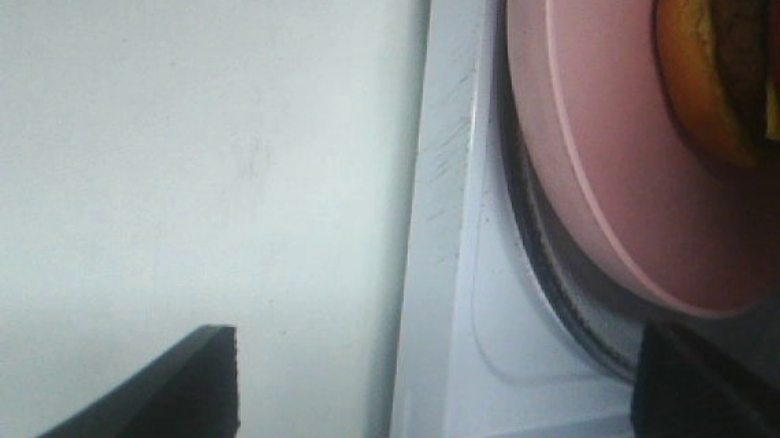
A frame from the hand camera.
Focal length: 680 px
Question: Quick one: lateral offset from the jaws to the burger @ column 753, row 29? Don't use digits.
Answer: Twelve centimetres right.

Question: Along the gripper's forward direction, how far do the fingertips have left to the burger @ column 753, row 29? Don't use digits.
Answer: Fifteen centimetres.

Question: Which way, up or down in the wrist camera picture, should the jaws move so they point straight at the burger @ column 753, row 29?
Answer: Up.

